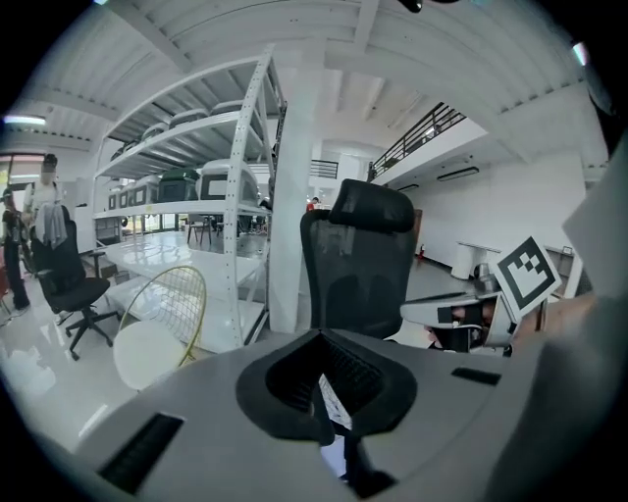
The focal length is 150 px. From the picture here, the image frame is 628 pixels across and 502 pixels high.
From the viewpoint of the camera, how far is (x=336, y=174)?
5.728m

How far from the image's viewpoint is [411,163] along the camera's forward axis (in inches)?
113.47

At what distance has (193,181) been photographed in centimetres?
69.3

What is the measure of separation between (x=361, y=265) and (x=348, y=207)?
0.726 ft

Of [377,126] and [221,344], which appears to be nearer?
[221,344]

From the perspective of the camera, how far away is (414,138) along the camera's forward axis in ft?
9.236

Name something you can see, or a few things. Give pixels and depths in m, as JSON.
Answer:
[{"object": "railed mezzanine", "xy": [422, 133], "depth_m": 2.521}]

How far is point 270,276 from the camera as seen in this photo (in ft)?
3.560

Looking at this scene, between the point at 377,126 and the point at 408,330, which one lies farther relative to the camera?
the point at 377,126

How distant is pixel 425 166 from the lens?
2584 millimetres

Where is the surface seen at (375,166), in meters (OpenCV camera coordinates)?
(2.374, -3.645, 5.336)

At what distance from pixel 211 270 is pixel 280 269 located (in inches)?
18.85

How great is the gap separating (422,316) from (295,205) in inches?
38.14

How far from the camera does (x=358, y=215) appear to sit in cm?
49.3

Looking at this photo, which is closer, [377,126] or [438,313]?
[438,313]

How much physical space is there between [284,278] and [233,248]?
1.864 feet

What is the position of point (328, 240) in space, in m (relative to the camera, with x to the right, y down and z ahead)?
(0.038, -0.049, 0.528)

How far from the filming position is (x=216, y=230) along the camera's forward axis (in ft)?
12.899
